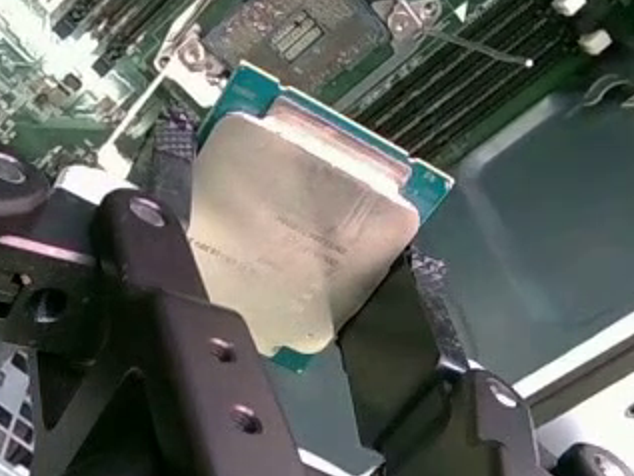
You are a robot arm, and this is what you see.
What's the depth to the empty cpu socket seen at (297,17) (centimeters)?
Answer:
Estimated at 33 cm.
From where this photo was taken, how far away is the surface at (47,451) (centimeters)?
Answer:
10 cm, roughly.
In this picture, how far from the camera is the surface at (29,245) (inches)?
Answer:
Looks like 4 in.
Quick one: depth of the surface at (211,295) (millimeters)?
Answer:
149 mm.
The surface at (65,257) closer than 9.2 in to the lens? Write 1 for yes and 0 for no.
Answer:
1
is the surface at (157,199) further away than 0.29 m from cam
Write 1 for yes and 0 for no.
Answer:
0
